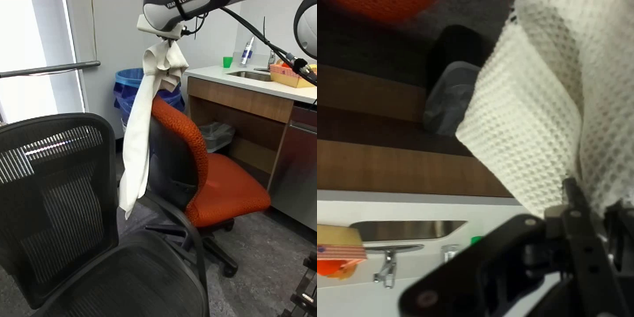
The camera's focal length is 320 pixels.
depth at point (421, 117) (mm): 1661
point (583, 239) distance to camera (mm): 99
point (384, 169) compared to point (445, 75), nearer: point (384, 169)
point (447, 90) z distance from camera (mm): 1329
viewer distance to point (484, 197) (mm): 1150
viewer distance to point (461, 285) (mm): 91
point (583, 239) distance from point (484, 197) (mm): 1057
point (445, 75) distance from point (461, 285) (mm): 1319
